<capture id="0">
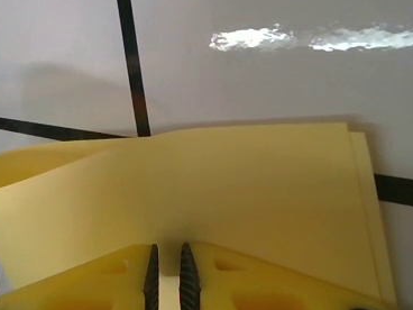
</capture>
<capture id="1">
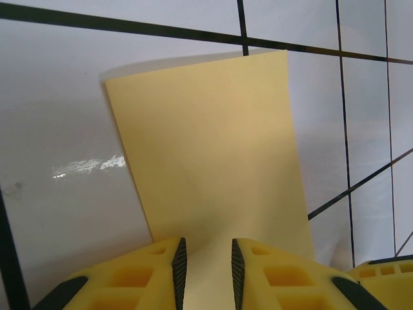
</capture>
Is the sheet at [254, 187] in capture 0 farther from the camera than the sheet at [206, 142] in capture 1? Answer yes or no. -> No
